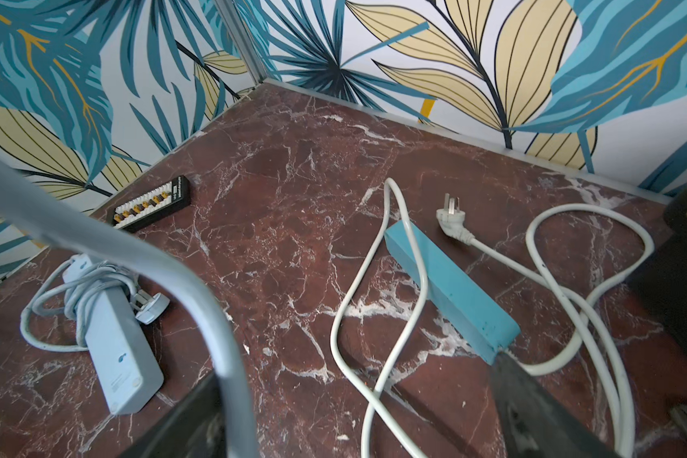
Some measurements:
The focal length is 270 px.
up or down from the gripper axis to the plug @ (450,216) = down
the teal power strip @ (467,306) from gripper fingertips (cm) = 18.9
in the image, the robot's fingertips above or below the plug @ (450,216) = below
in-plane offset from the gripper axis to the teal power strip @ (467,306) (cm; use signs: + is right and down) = [+9.4, +10.1]
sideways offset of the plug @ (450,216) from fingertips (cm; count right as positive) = +10.5
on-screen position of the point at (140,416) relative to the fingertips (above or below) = below
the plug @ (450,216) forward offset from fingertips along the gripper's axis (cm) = 23.8
